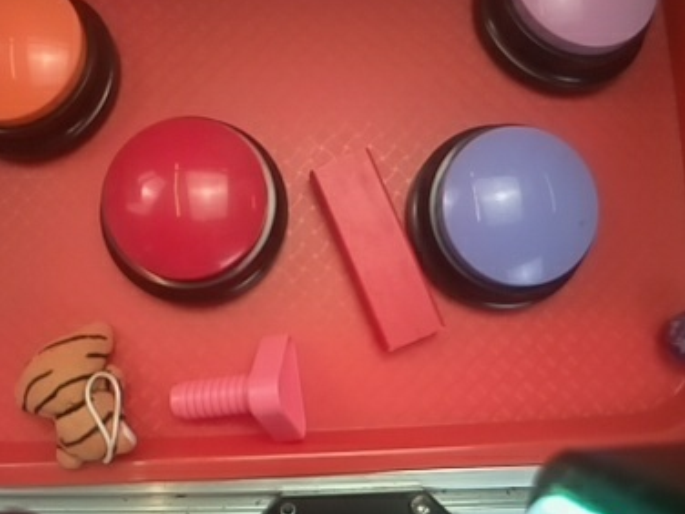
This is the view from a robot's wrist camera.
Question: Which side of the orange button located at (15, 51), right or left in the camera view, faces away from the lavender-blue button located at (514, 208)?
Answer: Left

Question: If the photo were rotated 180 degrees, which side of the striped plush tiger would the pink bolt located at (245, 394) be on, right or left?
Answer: Left

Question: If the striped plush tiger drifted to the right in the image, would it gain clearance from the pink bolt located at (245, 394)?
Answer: No

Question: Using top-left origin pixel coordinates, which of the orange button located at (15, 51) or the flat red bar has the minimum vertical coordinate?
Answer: The orange button

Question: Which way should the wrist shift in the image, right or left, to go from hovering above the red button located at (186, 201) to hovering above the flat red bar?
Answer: Right

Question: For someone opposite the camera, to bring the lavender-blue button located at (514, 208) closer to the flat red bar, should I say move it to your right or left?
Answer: Right

